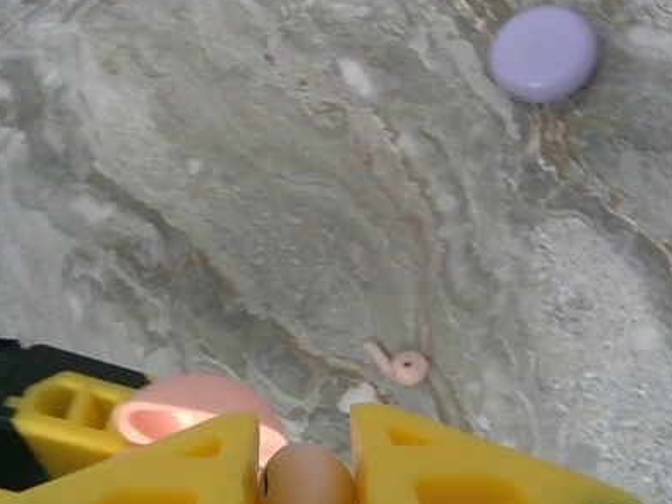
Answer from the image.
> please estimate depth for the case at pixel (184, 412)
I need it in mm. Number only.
177
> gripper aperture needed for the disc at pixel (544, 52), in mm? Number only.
50
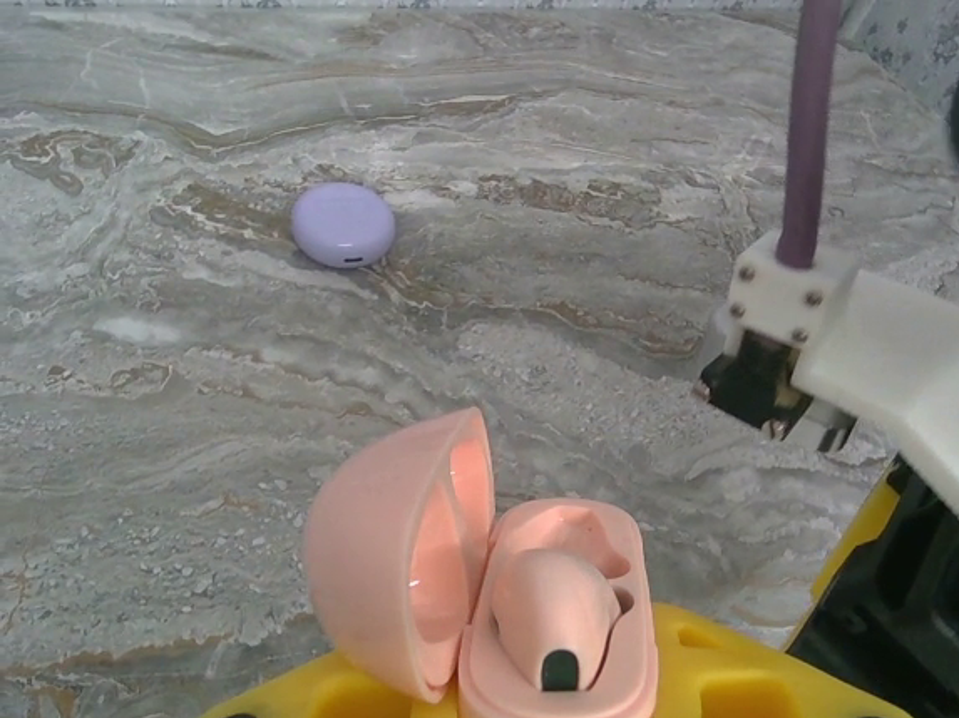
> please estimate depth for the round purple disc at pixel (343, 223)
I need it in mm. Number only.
314
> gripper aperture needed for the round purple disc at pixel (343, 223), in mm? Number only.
48
